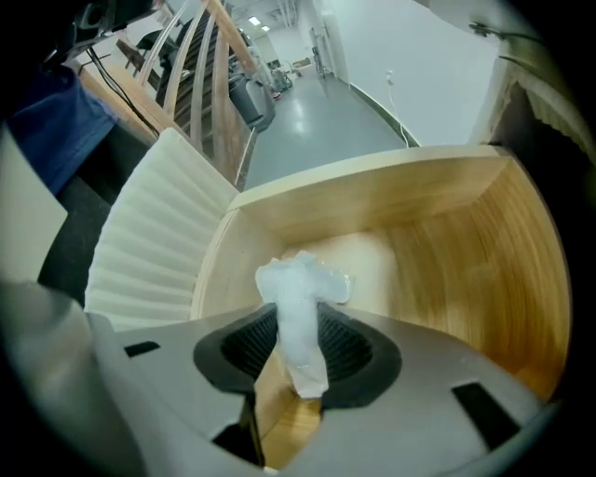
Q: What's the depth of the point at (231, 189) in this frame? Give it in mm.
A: 112
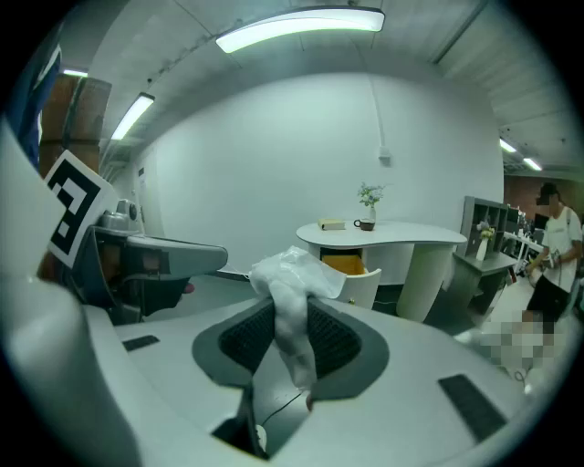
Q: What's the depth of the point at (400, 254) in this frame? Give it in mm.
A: 1111
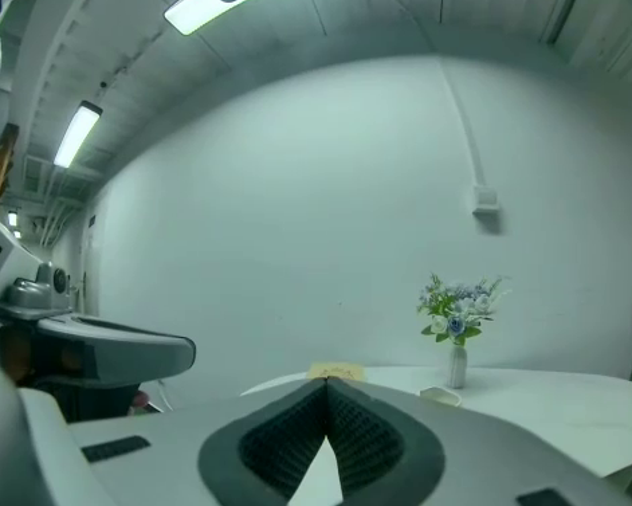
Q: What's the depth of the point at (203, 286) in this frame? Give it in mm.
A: 947
